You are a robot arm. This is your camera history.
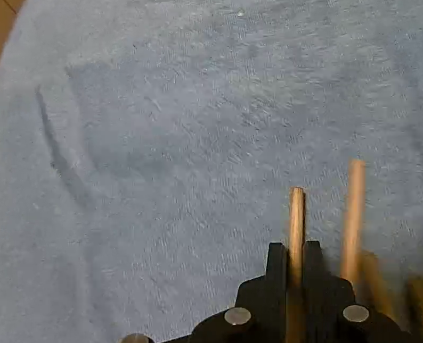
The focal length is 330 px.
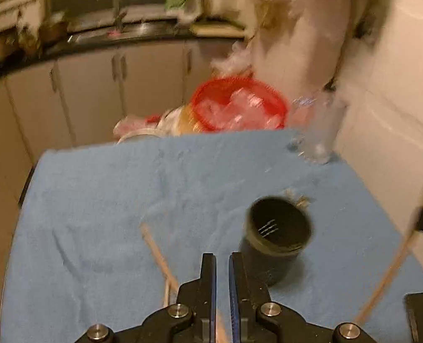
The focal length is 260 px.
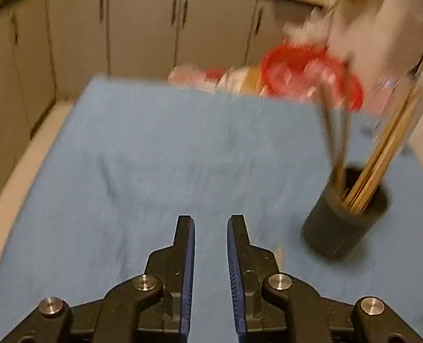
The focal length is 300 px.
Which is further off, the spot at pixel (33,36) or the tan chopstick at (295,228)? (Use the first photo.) The spot at pixel (33,36).
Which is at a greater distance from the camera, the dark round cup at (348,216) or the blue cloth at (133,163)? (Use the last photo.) The blue cloth.
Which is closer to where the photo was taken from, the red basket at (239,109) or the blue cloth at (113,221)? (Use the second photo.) The blue cloth.
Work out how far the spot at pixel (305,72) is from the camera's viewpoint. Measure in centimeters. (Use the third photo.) 81.4 centimetres.
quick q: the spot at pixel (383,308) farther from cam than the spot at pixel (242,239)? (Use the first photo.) No.
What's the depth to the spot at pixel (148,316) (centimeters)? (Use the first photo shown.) 13.8 centimetres.
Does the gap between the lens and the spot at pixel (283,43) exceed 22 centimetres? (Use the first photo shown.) No.
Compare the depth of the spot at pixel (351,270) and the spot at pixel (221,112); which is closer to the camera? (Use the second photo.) The spot at pixel (351,270).
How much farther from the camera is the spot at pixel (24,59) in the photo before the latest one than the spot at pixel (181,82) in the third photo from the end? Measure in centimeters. 92.1 centimetres.
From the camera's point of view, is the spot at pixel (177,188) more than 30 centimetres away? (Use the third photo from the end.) No.
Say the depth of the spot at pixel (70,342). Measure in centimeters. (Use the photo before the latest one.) 22.9 centimetres.
